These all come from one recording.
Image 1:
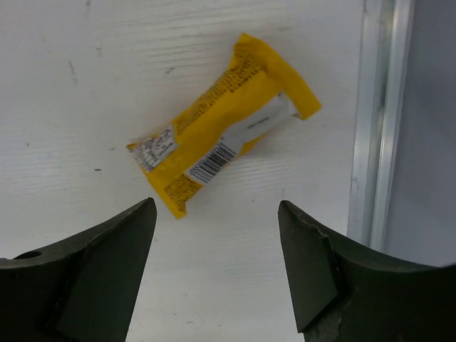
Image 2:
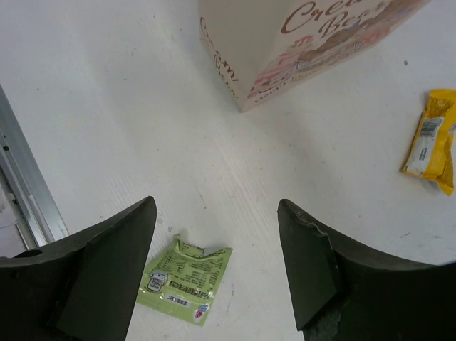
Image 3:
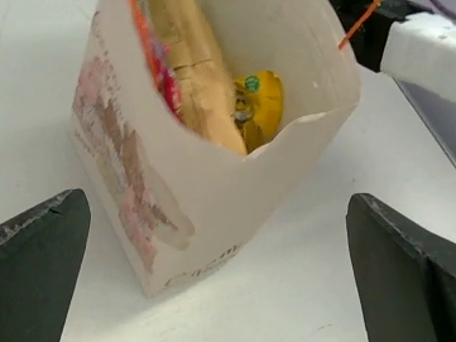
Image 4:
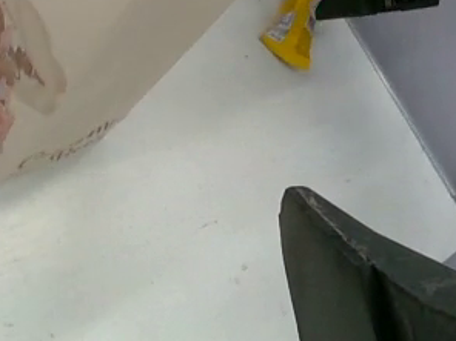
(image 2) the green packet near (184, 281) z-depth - 32.0 centimeters
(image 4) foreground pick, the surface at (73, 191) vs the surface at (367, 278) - The surface at (367, 278)
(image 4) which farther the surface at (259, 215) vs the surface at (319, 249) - The surface at (259, 215)
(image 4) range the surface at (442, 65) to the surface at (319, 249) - 72.4 centimeters
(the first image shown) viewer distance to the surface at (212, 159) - 17.4 centimeters
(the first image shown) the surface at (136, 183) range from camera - 21.3 centimeters
